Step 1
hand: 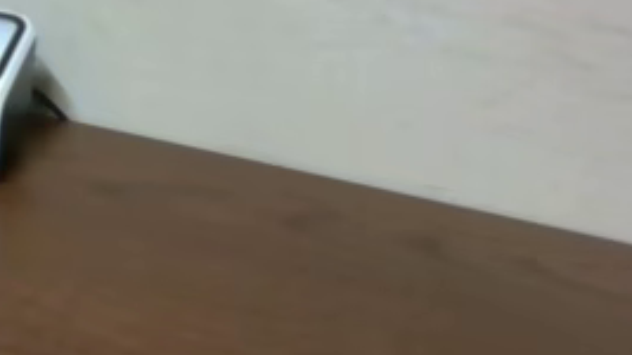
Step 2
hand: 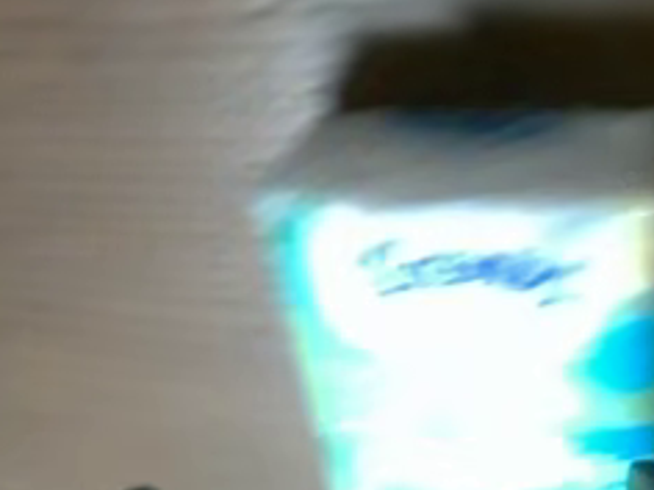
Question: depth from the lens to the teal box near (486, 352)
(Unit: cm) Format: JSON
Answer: {"value_cm": 11.3}

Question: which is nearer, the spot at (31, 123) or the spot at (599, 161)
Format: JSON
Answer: {"value": "spot at (599, 161)"}

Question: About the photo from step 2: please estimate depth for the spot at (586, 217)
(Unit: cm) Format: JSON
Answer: {"value_cm": 10.0}

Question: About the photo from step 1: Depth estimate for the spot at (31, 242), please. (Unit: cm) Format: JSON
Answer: {"value_cm": 44.0}

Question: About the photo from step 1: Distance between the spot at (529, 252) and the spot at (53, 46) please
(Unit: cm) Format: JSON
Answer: {"value_cm": 39.4}

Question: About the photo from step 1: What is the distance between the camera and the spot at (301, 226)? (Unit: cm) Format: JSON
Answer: {"value_cm": 54.8}

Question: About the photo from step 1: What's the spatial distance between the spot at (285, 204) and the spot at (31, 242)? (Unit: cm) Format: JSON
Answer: {"value_cm": 19.8}

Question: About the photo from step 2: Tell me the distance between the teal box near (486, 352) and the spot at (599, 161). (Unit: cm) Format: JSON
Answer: {"value_cm": 2.8}

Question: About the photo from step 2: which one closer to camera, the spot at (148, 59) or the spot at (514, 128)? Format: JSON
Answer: {"value": "spot at (514, 128)"}

